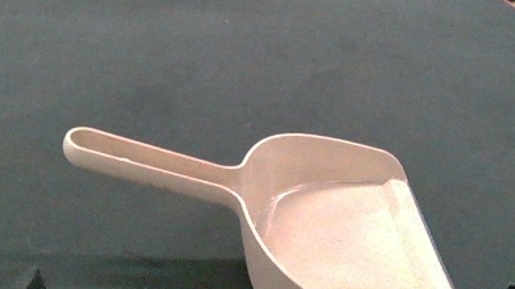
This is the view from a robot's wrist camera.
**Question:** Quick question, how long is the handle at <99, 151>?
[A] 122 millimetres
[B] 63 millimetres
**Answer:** [A] 122 millimetres

